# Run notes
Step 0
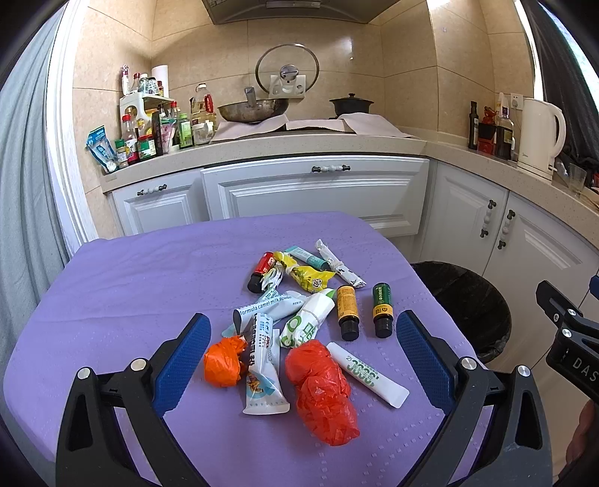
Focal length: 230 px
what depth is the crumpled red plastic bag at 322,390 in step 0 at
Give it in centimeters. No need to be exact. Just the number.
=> 14
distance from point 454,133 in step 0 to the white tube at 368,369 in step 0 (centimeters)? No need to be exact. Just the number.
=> 105
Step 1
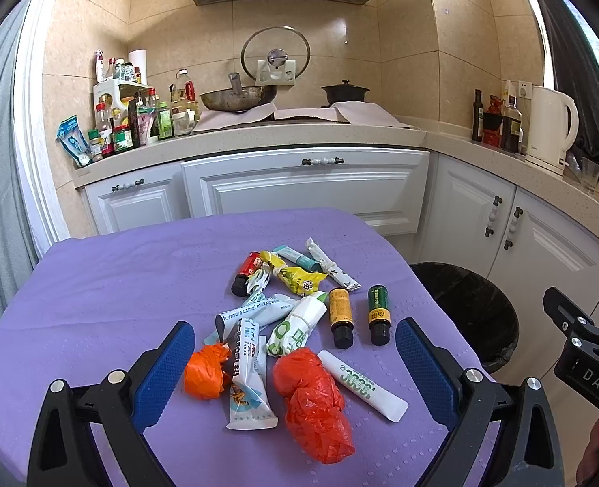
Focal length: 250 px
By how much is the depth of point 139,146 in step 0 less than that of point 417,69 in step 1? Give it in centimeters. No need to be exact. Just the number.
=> 21
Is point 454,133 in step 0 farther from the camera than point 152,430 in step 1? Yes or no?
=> Yes
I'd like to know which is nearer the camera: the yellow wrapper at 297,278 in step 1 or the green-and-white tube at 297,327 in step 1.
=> green-and-white tube
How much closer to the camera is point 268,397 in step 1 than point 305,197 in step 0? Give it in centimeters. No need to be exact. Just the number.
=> 52
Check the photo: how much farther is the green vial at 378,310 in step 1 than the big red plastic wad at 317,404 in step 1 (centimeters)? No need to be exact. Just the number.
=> 11
